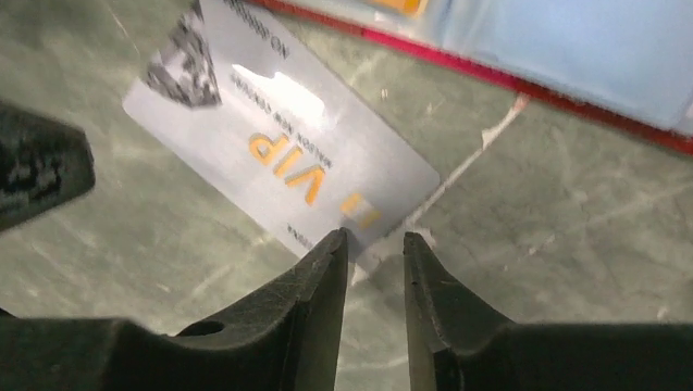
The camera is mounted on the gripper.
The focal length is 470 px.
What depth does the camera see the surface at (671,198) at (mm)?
130
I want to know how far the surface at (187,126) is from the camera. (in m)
0.148
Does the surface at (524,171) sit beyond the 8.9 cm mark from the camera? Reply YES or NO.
YES.
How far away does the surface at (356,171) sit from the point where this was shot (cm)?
14.4
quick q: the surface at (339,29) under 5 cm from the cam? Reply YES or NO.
NO.
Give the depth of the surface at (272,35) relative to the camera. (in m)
0.132
